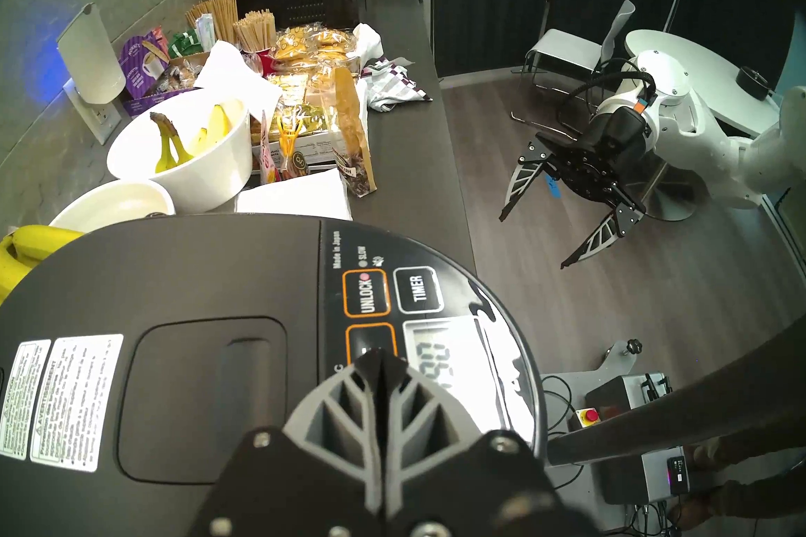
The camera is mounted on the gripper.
Question: i need the depth for the button at 418,289
Answer: 13.7 cm.

Question: What's the actual width across the button at 418,289?
Answer: 1.8 cm.

